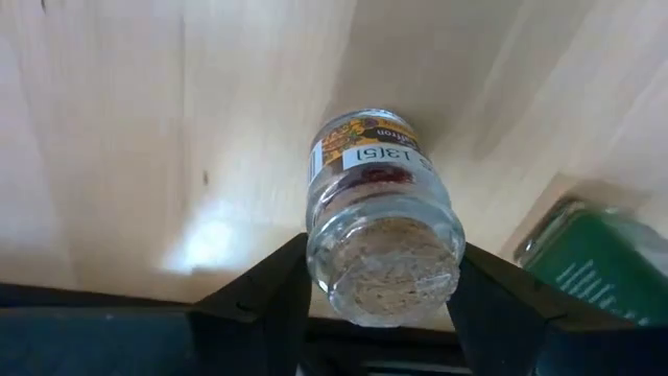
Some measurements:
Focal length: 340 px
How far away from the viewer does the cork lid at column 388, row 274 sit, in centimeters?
7.7 cm or so.
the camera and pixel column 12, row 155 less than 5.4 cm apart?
No.
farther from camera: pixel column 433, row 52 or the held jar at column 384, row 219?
Pixel column 433, row 52, it's more distant.
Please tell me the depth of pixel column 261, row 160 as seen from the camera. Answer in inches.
About 4.8 in.
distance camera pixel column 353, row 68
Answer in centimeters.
Depth: 10.5 cm.
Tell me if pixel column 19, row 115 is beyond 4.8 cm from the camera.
Yes.
